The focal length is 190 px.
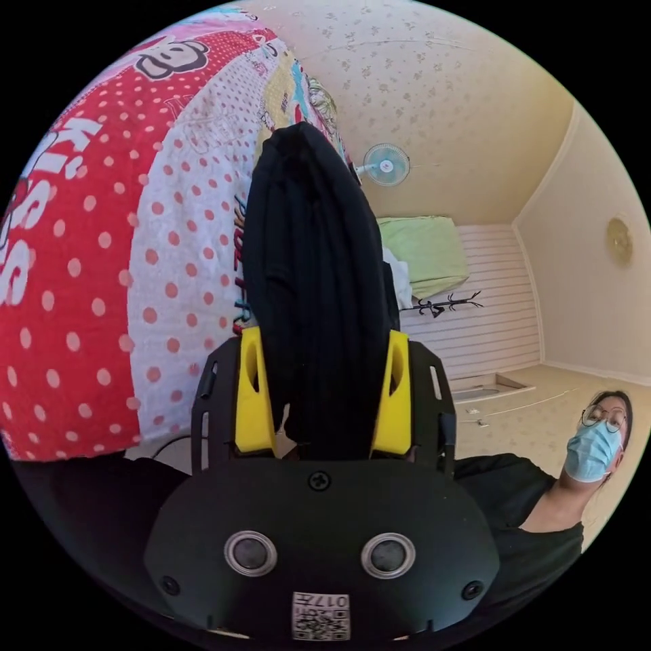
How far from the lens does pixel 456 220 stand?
1993 millimetres

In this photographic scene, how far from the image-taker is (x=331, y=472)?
4.8 centimetres

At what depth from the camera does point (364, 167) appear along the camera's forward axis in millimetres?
1144

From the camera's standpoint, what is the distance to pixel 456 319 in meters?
2.18

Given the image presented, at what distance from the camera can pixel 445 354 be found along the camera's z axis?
2.25 metres

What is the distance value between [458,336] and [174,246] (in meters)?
2.75

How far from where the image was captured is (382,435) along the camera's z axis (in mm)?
65

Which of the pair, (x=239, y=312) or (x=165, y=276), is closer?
(x=165, y=276)

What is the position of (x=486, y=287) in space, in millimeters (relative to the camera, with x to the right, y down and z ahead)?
(2117, -633, 2033)

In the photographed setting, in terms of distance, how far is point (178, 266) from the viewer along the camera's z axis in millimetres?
89

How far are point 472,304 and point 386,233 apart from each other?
1.45m

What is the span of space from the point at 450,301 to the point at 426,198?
4.146ft

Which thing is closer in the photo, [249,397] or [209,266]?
[249,397]

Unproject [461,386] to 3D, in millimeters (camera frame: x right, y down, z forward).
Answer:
(1726, 683, 2119)

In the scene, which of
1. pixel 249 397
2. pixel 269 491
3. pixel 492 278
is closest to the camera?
pixel 269 491

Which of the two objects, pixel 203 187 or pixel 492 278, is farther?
pixel 492 278

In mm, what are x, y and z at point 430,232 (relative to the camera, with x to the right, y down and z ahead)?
(1229, -1237, 1971)

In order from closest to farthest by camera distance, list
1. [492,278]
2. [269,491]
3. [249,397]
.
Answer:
[269,491] → [249,397] → [492,278]

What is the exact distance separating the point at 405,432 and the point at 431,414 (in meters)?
0.01

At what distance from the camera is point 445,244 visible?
6.360 feet

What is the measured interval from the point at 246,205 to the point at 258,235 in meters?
0.05

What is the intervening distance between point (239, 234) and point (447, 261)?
2453 millimetres

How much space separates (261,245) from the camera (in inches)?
5.24
